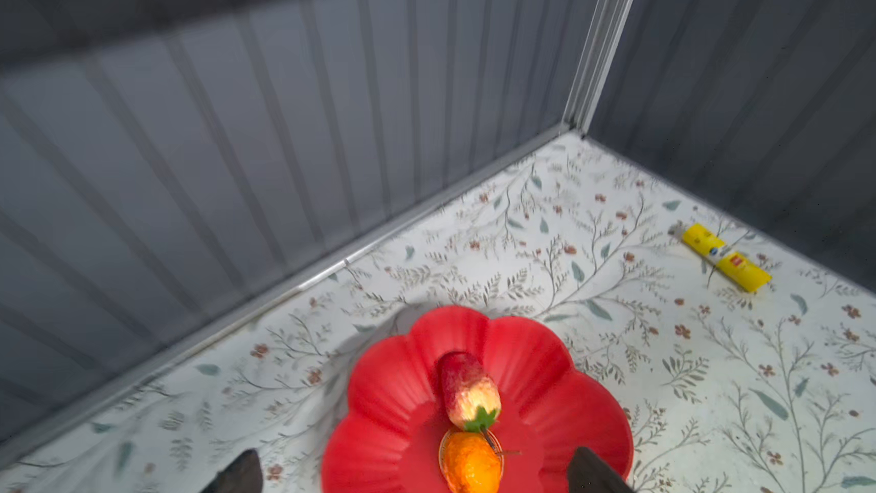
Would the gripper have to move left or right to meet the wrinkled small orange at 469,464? right
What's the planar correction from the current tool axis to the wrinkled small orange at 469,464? 0.05 m to the right, 0.16 m down
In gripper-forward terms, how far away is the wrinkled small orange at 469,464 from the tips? 0.12 m
